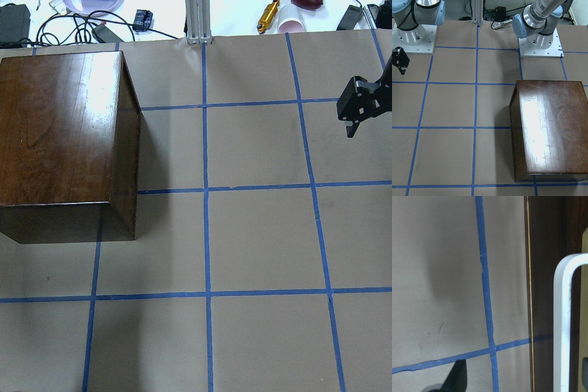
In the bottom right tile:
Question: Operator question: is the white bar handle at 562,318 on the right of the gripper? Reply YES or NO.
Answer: YES

